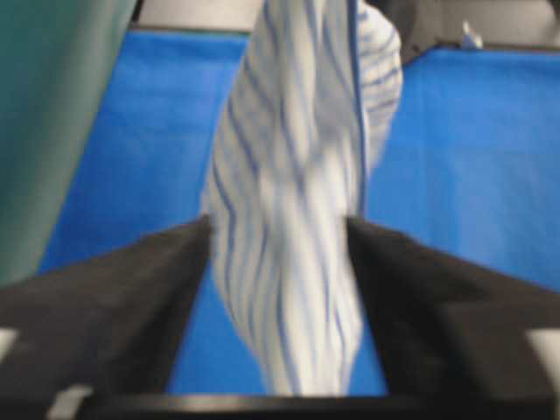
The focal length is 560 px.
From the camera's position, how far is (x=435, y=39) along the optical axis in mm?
818

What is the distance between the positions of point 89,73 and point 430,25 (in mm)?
497

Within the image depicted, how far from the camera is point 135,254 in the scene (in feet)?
0.444

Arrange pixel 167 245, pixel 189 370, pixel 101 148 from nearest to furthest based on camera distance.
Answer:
1. pixel 167 245
2. pixel 189 370
3. pixel 101 148

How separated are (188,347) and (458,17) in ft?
2.134

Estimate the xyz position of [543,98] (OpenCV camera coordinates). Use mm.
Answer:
(372, -145, 752)

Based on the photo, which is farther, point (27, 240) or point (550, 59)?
point (550, 59)

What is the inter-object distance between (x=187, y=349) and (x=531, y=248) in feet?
1.275

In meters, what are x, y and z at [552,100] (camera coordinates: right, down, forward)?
(0.383, -0.143, 0.750)

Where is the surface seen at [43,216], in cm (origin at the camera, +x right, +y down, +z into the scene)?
(-25.7, 1.3, 62.9)

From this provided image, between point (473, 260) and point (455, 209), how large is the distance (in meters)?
0.561

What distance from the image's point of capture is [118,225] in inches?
25.58

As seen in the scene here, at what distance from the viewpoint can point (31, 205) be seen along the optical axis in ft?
1.991

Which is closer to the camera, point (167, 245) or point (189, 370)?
point (167, 245)

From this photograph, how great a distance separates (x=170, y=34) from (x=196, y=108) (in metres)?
0.173

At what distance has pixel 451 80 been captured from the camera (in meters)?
0.780

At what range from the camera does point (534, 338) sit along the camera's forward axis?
0.286ft

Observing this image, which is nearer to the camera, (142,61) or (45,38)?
(45,38)

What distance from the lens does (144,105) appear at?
0.767m

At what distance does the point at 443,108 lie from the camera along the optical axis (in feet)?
2.449

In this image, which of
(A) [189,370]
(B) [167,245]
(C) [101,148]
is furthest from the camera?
(C) [101,148]

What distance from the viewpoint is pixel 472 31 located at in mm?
819

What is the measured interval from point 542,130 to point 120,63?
0.594 m
